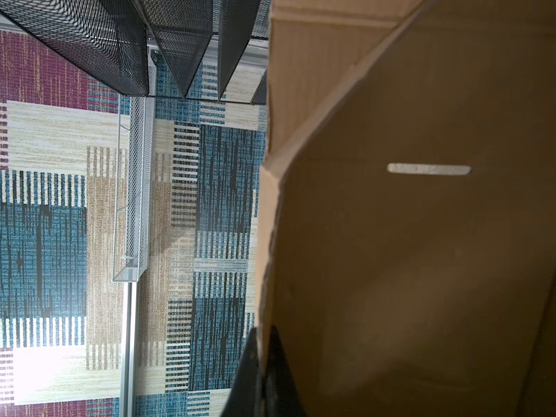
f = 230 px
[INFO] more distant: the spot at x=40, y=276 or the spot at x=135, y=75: The spot at x=40, y=276
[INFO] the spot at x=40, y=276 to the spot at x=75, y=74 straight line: 446 millimetres
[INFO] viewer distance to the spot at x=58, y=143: 499 millimetres
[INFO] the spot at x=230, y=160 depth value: 593 millimetres
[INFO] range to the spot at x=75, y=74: 495 millimetres
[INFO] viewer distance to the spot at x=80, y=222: 527 millimetres
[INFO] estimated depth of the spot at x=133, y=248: 532 millimetres
